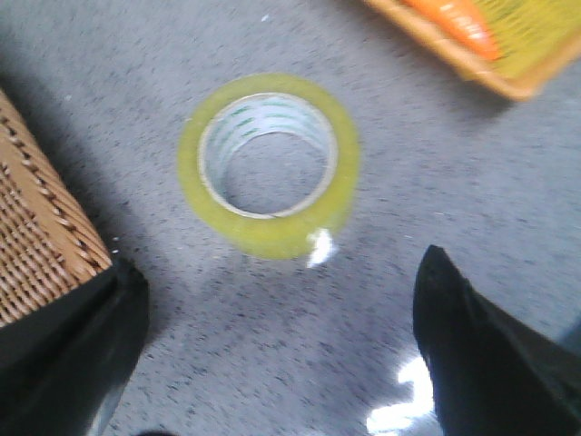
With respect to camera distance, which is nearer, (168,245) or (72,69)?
(168,245)

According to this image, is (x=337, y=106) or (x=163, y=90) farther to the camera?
(x=163, y=90)

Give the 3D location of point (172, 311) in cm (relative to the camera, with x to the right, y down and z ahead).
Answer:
(-7.6, 7.2, 28.6)

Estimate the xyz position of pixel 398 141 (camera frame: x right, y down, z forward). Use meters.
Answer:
(0.075, -0.039, 0.309)

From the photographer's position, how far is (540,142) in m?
0.298

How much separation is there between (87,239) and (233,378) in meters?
0.117

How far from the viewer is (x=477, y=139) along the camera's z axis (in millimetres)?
303

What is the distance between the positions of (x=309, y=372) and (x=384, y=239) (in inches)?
3.70

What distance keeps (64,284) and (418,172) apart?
0.791 ft

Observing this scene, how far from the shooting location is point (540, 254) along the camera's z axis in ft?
0.897

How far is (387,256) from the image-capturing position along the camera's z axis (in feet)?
0.929

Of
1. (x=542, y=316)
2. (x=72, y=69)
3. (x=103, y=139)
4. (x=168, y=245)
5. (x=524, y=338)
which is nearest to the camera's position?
(x=524, y=338)

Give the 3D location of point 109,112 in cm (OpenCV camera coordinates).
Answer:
(-13.9, -6.5, 34.2)

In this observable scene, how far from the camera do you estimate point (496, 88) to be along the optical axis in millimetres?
241

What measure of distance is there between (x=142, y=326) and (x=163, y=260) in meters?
0.205

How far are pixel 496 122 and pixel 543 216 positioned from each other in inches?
2.77

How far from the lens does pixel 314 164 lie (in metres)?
0.311

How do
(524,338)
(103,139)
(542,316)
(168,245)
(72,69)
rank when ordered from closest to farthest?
(524,338), (542,316), (168,245), (103,139), (72,69)

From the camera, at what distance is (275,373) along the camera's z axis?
267 mm

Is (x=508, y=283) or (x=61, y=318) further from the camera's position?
(x=508, y=283)

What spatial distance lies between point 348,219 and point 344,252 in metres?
0.022

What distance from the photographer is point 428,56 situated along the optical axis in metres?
0.329

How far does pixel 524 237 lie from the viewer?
0.912 feet
